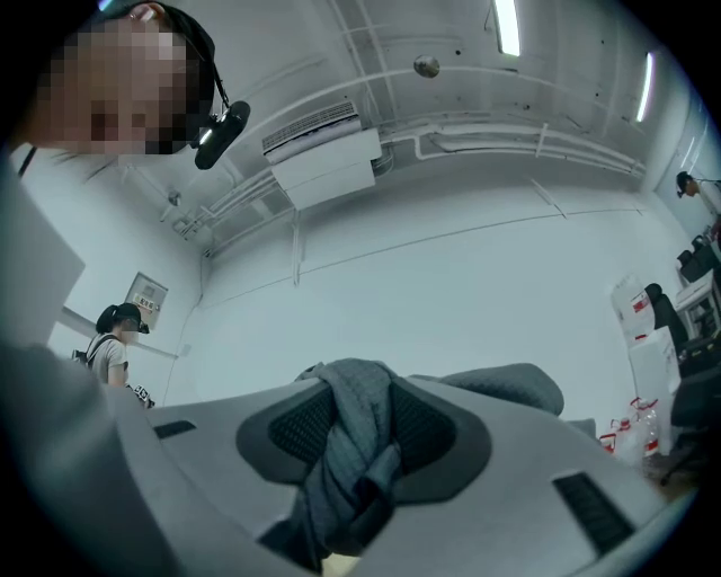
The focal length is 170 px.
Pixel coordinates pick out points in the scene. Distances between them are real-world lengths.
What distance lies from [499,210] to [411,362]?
1.567 meters

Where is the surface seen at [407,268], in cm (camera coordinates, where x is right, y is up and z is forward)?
(32.5, 16.7, 122.0)

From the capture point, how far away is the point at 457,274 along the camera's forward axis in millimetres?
1085

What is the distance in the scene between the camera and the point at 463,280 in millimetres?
1057

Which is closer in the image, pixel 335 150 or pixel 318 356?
pixel 318 356

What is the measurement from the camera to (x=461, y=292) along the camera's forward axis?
1.023 m

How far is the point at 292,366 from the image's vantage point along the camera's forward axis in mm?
1095

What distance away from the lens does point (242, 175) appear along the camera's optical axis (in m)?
1.585

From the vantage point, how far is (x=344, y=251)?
1.475m

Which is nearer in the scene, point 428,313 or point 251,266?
point 428,313

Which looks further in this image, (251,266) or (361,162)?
(251,266)

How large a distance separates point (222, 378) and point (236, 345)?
0.342m

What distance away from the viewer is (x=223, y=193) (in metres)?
1.678

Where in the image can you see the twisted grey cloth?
(349,451)

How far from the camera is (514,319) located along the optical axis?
33.01 inches

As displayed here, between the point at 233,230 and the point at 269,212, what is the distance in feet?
2.304

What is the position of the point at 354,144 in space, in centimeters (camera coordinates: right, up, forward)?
(-7.5, 127.1, 120.6)

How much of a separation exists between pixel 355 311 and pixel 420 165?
1898mm
